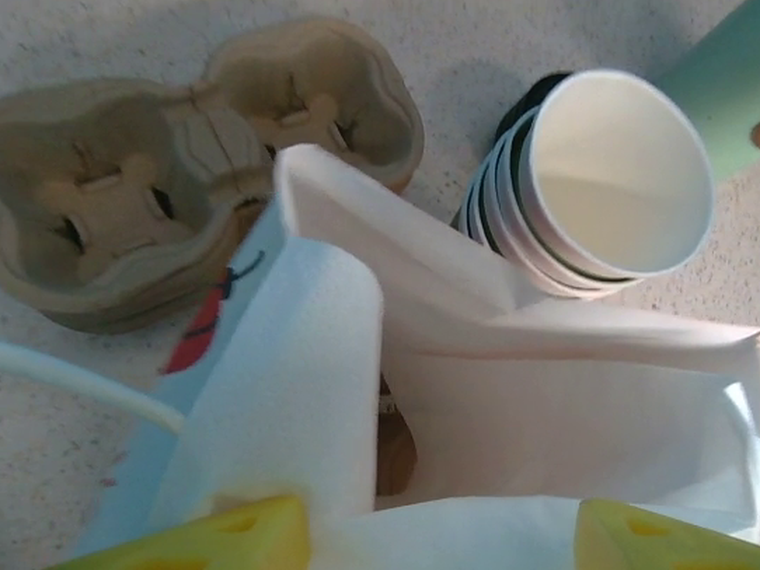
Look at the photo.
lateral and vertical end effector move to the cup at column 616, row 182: Right: 0.083m, up: 0.015m
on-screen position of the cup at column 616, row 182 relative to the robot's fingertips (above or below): Above
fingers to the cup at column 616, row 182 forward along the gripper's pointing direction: 0.197m
